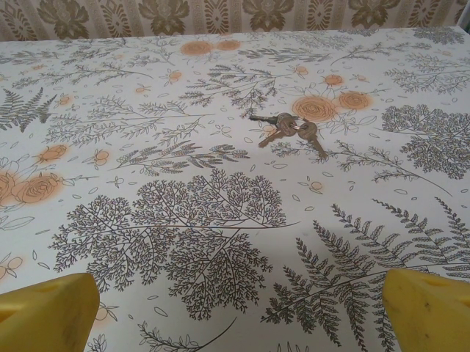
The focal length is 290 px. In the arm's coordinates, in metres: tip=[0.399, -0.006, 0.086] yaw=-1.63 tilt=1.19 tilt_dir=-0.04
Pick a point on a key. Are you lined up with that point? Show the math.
Key: at (307, 132)
Going straight down, the gripper lands at: (246, 340)
Error right in the picture ≈ 0.059 m
Error up in the picture ≈ 0.158 m
Picture right, in the arm's axes = (cos(yaw), sin(yaw)) = (cos(-1.63), sin(-1.63)) = (-0.059, -0.998)
Picture up, in the arm's axes = (-sin(yaw), cos(yaw)) = (0.998, -0.059)
Move = error right × picture right + error up × picture up = 0.059 × (-0.059, -0.998) + 0.158 × (0.998, -0.059) = (0.154, -0.068) m
New position = tip + move = (0.399, -0.006) + (0.154, -0.068) = (0.553, -0.074) m
Length of the move = √(0.154² + (-0.068)²) = 0.168 m
Lined up (within 0.02 m)? 0.168 ≥ 0.02, so no
